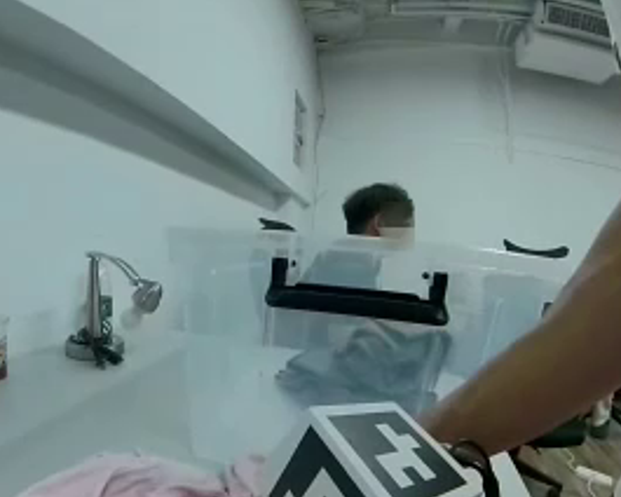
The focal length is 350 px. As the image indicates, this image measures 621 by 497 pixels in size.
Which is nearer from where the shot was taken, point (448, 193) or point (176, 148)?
point (176, 148)

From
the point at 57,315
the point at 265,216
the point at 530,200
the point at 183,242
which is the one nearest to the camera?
the point at 183,242

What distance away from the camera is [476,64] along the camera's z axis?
10.546 ft

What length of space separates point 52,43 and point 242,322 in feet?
2.565

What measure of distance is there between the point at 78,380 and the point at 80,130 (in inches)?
26.93

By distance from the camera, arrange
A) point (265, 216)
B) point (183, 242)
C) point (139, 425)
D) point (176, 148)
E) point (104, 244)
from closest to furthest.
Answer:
1. point (183, 242)
2. point (139, 425)
3. point (104, 244)
4. point (176, 148)
5. point (265, 216)

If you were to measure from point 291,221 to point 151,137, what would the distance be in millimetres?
1917

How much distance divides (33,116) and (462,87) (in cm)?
345.3

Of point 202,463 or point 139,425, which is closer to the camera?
point 202,463

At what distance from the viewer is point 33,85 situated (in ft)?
2.210

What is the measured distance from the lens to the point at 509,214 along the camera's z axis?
3179mm

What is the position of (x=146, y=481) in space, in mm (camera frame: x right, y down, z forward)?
(-125, 186, 221)

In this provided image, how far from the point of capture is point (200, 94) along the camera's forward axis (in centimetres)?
119.6

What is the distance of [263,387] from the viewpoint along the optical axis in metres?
0.386

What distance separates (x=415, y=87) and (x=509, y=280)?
340.5cm

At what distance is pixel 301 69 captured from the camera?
108.65 inches

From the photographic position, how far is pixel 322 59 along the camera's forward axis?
342.1 cm

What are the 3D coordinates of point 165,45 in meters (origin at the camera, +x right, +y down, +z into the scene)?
(-0.396, -0.628, 0.970)

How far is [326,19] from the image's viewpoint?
9.695 feet

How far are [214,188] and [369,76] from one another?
233.8 cm

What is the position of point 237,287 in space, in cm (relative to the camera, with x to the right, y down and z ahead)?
(-7.8, 4.1, 37.9)

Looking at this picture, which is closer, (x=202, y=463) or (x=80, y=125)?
(x=202, y=463)

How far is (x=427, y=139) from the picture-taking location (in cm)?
329.1
